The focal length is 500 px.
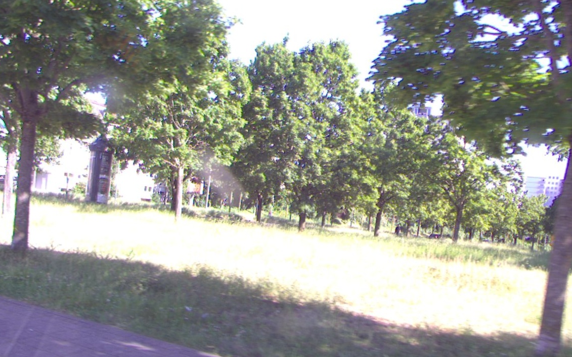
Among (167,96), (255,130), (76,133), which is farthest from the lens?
(255,130)

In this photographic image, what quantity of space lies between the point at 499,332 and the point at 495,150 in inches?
100

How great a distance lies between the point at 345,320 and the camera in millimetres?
6677

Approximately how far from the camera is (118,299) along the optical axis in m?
6.35

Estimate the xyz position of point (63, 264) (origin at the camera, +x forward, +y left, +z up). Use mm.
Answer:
(8559, 3671, -1411)

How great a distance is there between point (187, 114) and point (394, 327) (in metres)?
20.5

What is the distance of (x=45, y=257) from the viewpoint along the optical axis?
30.0 feet

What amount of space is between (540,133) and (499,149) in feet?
7.61

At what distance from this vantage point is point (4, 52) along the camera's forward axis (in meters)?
7.95

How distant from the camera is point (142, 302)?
6124mm

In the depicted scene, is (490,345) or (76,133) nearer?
(490,345)

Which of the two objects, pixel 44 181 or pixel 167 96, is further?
pixel 44 181

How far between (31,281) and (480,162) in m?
23.1

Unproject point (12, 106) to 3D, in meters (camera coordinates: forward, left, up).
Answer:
(9.27, 4.68, 1.16)

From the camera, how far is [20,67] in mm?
8215

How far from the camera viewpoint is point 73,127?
9.00m

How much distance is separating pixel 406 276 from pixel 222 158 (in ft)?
56.6

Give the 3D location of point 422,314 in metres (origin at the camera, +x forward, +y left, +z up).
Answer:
(7.77, -2.22, -2.13)

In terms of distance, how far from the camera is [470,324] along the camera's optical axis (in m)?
6.92

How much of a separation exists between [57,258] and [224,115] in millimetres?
17367

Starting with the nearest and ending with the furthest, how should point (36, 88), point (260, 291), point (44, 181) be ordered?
point (260, 291)
point (36, 88)
point (44, 181)

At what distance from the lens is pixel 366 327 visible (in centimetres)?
623

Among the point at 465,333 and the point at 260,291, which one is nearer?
the point at 465,333
